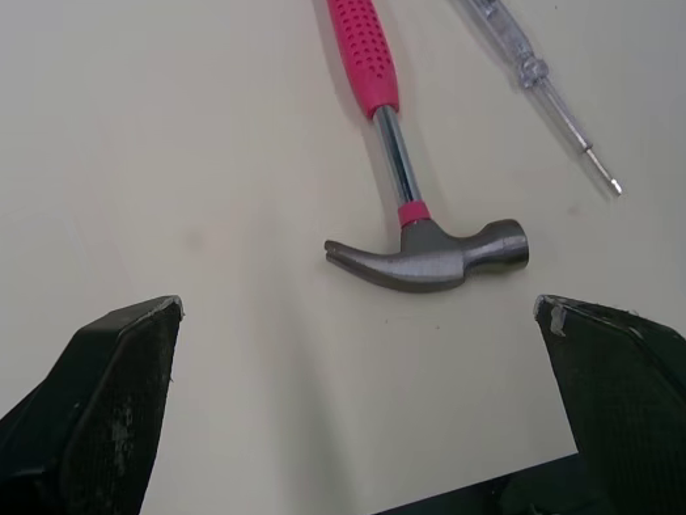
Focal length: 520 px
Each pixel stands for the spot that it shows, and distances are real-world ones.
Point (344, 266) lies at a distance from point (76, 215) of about 0.121 m.
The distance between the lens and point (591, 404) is 0.085 m.
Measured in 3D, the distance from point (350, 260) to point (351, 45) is 0.102 m.
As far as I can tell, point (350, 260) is 0.205 m from the camera.
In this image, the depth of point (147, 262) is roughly 0.214 m.
